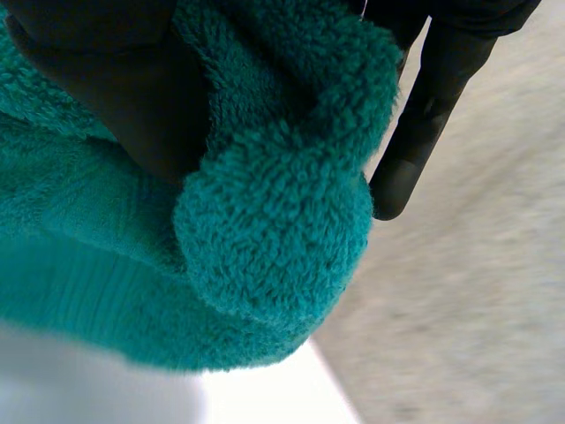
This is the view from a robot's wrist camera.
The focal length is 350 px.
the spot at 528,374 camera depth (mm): 466
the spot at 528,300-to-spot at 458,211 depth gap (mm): 78
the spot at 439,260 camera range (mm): 559
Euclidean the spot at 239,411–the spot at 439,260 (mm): 398
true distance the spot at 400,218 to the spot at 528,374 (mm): 281
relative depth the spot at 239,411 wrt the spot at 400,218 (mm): -298
